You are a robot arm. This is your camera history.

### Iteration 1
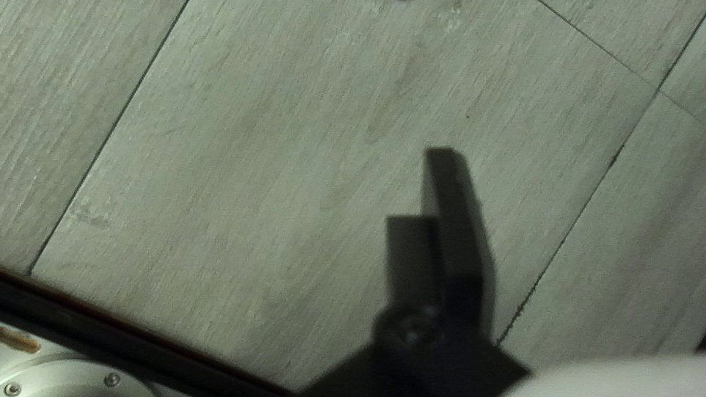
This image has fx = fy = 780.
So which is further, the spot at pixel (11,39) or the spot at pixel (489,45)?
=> The spot at pixel (489,45).
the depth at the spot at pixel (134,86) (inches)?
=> 18.0 inches.

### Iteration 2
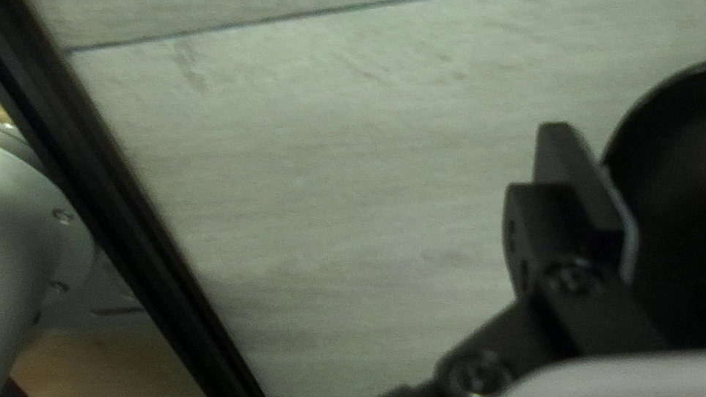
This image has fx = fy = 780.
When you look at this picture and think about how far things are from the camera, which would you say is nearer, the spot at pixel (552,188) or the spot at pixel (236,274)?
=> The spot at pixel (552,188).
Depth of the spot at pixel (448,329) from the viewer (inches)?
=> 16.3 inches.
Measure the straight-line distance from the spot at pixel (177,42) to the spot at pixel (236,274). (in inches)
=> 5.5 inches.
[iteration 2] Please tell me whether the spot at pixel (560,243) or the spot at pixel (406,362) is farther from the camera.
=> The spot at pixel (406,362).
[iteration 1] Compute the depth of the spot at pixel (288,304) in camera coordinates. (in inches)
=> 20.5 inches.
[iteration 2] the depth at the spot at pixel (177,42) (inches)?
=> 11.8 inches.
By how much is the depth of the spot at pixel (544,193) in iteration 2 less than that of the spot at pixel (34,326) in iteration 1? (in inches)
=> 12.6 inches.
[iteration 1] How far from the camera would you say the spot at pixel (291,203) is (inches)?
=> 19.8 inches.
